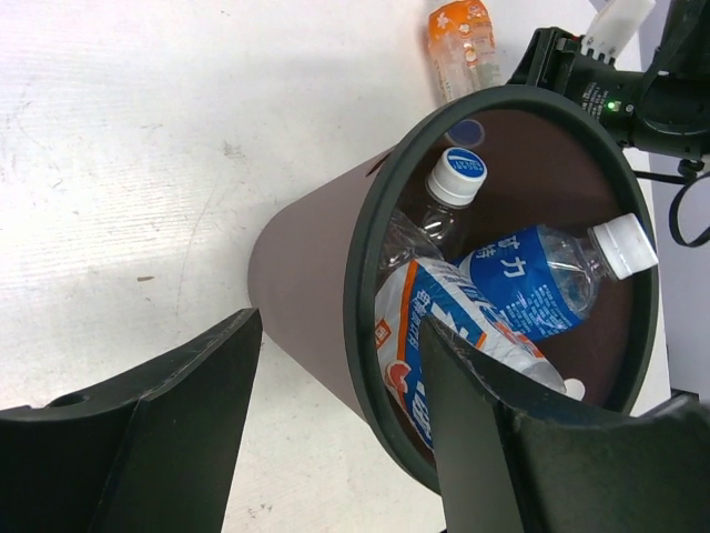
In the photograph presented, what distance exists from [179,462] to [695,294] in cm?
83.7

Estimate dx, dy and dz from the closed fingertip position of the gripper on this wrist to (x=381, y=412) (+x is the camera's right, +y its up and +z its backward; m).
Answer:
(0.016, -0.036, -0.016)

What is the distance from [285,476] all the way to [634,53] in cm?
74.0

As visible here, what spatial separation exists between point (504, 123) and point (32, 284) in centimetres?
33.9

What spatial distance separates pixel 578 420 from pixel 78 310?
1.187 ft

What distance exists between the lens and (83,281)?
0.332 meters

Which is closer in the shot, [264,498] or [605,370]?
[605,370]

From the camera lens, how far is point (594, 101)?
34.5 cm

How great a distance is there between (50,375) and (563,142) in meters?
0.381

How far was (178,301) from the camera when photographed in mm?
363

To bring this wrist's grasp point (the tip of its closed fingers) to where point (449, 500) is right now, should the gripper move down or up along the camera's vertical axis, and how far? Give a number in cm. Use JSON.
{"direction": "down", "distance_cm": 3.8}

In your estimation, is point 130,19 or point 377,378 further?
point 130,19

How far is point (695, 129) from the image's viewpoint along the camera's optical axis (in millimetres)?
302

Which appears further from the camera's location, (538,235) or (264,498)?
(264,498)

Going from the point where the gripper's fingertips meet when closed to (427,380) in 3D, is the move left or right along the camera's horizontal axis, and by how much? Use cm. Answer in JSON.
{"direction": "right", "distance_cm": 2.8}

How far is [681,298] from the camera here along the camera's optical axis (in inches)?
27.70

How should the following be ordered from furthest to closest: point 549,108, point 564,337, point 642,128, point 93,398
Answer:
point 642,128 > point 564,337 > point 549,108 > point 93,398

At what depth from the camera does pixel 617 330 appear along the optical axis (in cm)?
25.4

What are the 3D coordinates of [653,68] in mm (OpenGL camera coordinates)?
(216, 145, -309)

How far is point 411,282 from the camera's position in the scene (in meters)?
0.205

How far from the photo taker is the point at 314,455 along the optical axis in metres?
0.421

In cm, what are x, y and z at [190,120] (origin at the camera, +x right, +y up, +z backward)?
(-13.6, 12.7, -36.4)

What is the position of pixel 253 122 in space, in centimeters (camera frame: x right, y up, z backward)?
(-8.8, 13.2, -38.7)

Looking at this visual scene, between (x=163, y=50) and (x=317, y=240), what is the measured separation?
0.251 m

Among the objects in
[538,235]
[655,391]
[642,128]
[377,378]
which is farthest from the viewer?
[655,391]

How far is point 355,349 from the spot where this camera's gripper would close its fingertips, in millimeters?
17

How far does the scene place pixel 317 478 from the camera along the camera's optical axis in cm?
42.3
